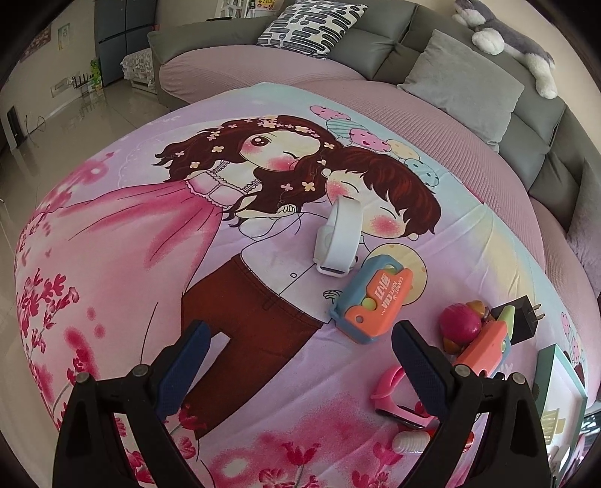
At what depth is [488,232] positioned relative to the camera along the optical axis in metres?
0.241

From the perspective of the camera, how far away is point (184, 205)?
0.595 feet

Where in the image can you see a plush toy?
(515,41)

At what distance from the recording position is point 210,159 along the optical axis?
21.4cm

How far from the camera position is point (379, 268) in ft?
0.543

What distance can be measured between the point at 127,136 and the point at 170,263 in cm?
23.8

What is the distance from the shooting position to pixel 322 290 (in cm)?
16.7

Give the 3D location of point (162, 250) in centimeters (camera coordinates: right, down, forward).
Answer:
(-10.5, -0.6, 15.5)

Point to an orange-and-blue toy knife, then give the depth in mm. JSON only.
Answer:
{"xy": [371, 300], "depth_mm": 150}

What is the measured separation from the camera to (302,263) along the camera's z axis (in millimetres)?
176

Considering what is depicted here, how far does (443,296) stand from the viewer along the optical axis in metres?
0.180

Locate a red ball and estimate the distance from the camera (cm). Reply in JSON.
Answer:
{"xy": [460, 322], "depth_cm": 14.1}

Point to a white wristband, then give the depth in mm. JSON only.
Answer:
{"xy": [338, 236], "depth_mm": 151}

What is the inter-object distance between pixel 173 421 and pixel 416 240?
0.249 metres

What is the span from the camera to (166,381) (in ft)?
0.208

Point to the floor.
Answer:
(45, 149)

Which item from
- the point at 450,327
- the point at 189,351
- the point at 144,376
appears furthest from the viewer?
the point at 450,327

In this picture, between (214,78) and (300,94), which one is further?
(214,78)

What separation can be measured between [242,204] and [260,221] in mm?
25

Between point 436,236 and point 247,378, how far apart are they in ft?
0.718

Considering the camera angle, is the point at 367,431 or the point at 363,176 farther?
the point at 363,176

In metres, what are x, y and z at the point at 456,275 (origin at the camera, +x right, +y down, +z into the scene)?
(0.159, 0.017, 0.194)
